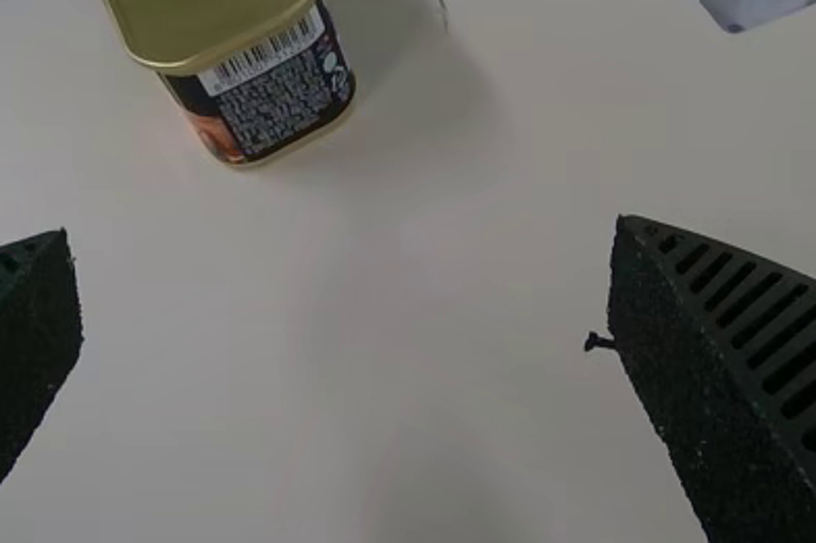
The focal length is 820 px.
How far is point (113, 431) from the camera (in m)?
0.213
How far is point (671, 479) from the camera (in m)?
0.177
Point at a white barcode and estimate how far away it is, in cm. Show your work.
Location: (282, 46)
Edge pixels: (207, 88), (322, 21)
Apparent span = √((322 - 207)² + (88 - 21)²) = 133 px
Actual span ≈ 3.6 cm
Distance from the camera = focal length · actual span / apparent span = 820 · 3.6 / 133 = 22.2 cm
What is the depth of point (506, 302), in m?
0.207
